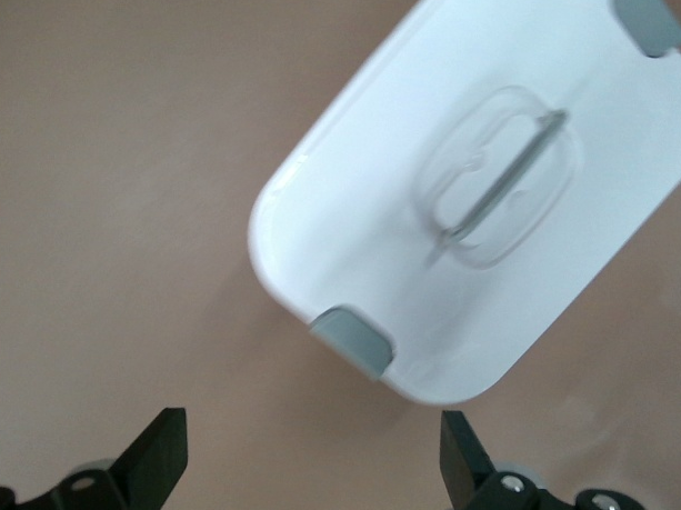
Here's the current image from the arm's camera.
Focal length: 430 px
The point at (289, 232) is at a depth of 29.1 cm.
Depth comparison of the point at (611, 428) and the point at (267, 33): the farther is the point at (611, 428).
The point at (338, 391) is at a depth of 47.4 cm.
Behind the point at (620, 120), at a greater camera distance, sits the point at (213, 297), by 10.4 cm.
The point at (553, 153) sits 32.4 cm from the camera.
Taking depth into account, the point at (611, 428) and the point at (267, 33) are 61.8 cm apart.
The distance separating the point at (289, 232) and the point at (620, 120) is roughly 26.9 cm.
